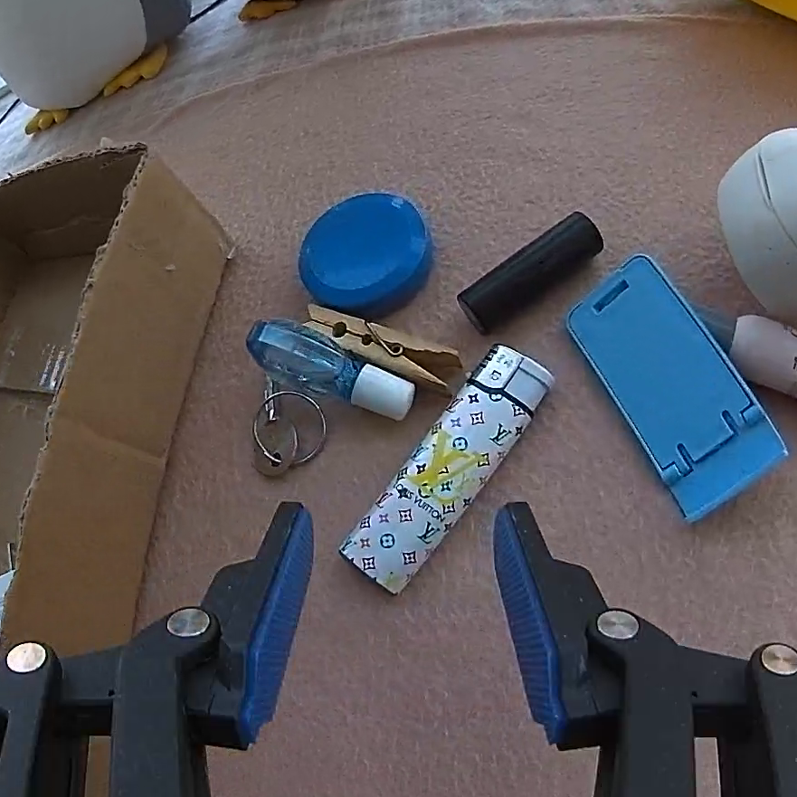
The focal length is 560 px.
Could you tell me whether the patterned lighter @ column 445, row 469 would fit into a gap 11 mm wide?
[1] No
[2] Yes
1

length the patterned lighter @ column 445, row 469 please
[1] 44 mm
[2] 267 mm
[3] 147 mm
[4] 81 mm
4

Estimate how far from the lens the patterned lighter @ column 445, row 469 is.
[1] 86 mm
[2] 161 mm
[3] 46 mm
2

